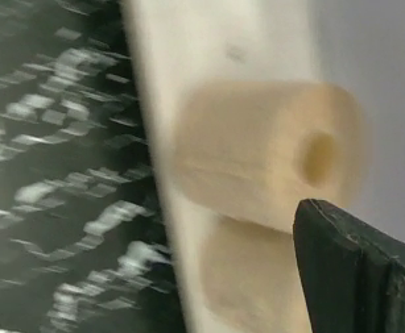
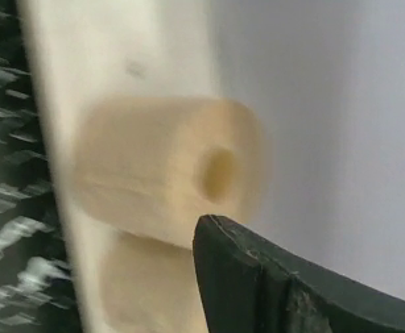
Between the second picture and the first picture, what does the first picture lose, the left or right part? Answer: right
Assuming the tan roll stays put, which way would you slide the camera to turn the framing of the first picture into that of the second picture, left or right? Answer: right
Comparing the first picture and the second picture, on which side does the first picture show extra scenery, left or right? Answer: left
